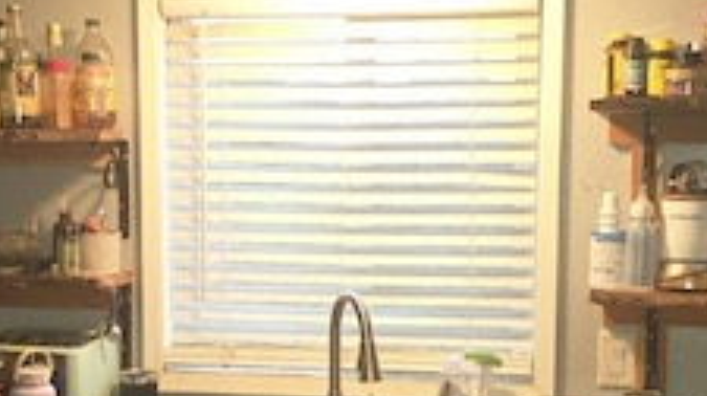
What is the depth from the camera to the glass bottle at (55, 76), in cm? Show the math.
Opposite edges: (56, 22), (56, 130)
True size parallel to the image plane ≈ 24.0 cm
Size in the image = 130 - 22 = 108 px
Focal length ≈ 1290 px
Depth = focal length × true size / size in the image = 1290 × 24.0 / 108 = 286.7 cm
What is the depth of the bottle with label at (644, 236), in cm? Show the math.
Opposite edges: (641, 196), (641, 288)
True size parallel to the image plane ≈ 18.5 cm
Size in the image = 288 - 196 = 92 px
Depth = focal length × true size / size in the image = 1290 × 18.5 / 92 = 259.4 cm
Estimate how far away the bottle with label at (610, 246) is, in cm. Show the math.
Opposite edges: (608, 191), (608, 289)
True size parallel to the image plane ≈ 19.6 cm
Size in the image = 289 - 191 = 98 px
Depth = focal length × true size / size in the image = 1290 × 19.6 / 98 = 258.0 cm
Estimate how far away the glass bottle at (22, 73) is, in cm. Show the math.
Opposite edges: (16, 6), (21, 127)
True size parallel to the image plane ≈ 27.0 cm
Size in the image = √((21 - 16)² + (127 - 6)²) = 121 px
Depth = focal length × true size / size in the image = 1290 × 27.0 / 121 = 287.9 cm
